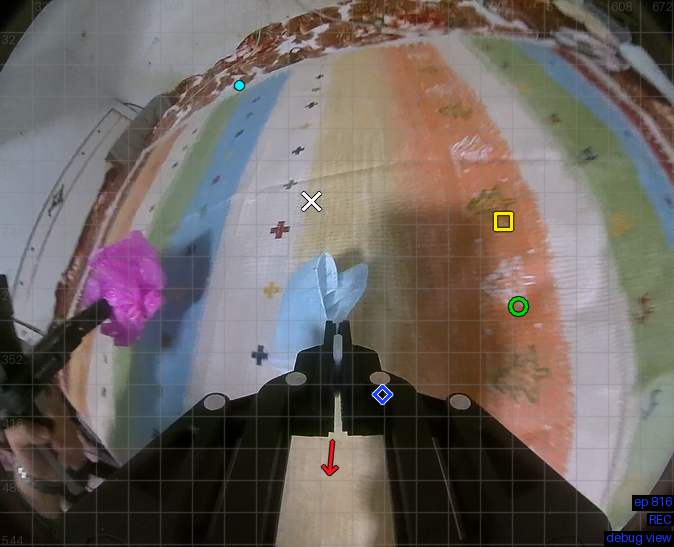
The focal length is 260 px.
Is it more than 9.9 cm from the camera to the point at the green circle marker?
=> Yep.
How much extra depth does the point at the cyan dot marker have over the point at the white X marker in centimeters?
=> 30.8 cm.
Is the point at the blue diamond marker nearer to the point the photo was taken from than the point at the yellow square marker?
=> Yep.
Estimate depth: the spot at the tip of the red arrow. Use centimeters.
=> 13.4 cm.
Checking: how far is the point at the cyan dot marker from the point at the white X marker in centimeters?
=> 58.8 cm.
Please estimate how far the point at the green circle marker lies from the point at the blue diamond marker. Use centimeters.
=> 13.4 cm.
